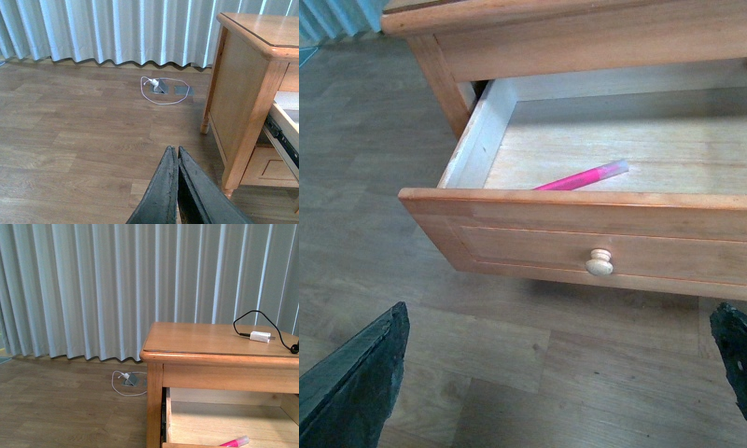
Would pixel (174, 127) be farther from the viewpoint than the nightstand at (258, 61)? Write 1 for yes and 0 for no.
1
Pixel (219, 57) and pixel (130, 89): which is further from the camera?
pixel (130, 89)
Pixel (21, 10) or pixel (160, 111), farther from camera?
pixel (21, 10)
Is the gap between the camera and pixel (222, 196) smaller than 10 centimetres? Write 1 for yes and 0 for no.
1
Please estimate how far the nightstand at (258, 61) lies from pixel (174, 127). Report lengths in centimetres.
63.3
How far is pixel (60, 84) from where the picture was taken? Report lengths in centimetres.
137.7
